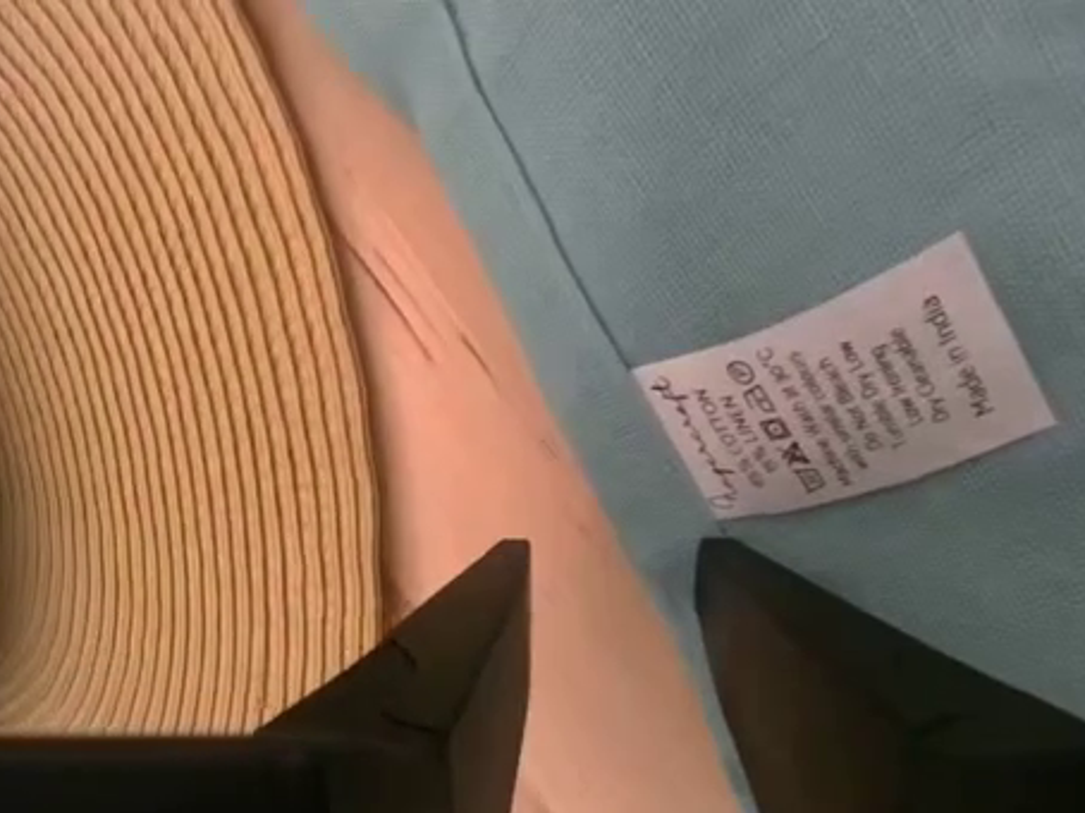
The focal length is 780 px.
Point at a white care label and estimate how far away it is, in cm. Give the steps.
Location: (854, 379)
Edges: (685, 464), (1009, 327)
Size in the image = sqrt((1009 - 685)^2 + (464 - 327)^2) = 352 px
Actual size ≈ 3.9 cm
Depth = focal length * actual size / size in the image = 780 * 3.9 / 352 = 8.6 cm
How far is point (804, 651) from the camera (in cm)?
7.4
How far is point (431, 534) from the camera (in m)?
0.121
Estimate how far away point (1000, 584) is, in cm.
8.6
